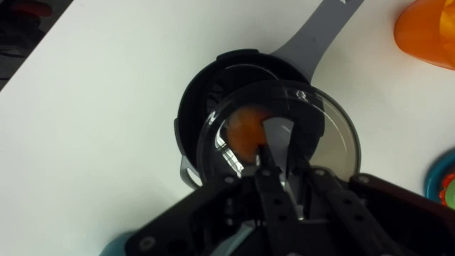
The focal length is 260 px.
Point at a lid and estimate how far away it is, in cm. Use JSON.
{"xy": [278, 113], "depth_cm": 17.9}
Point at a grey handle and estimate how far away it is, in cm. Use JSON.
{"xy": [302, 51], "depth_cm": 26.7}
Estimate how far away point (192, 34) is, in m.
0.27
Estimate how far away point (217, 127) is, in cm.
18.4
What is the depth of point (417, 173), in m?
0.30
